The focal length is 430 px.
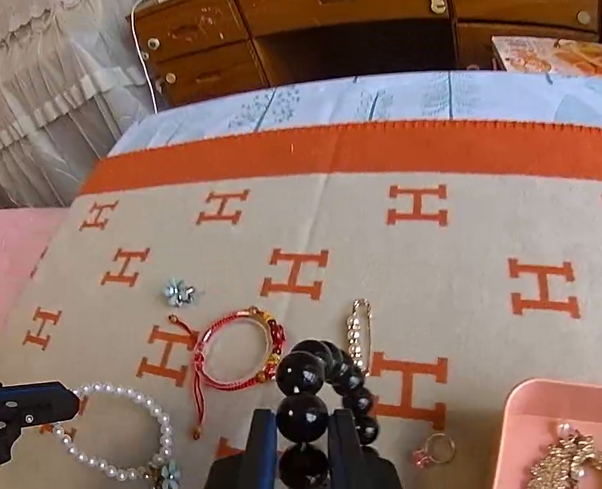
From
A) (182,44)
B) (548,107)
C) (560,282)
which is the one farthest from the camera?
(182,44)

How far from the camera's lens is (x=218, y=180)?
16.60 inches

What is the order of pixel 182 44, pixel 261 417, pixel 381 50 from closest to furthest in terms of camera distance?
pixel 261 417 < pixel 381 50 < pixel 182 44

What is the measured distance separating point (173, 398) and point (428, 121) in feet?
1.062

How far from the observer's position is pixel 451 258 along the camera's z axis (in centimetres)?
28.1

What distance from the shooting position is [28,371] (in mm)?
334

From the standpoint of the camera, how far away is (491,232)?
28.4 cm

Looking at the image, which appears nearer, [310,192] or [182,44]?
[310,192]

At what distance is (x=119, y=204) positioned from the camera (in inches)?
17.97

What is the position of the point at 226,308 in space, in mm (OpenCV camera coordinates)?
(-55, 46, 309)

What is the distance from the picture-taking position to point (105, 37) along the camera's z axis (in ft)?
3.611

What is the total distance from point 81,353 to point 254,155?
0.251 m

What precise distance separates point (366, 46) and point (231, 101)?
1.956ft

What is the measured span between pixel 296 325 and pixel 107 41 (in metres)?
1.219

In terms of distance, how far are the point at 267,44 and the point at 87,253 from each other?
2.761 feet

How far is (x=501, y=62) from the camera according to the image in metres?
0.643

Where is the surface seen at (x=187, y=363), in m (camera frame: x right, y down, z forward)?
(-0.081, 0.082, 0.287)

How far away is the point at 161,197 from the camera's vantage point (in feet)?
1.431

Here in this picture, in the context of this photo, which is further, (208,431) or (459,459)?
(208,431)

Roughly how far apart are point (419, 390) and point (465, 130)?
248mm

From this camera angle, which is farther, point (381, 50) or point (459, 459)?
point (381, 50)

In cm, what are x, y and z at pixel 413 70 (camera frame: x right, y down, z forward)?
(27.8, -44.5, 99.8)

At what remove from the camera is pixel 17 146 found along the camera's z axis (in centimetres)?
140.4
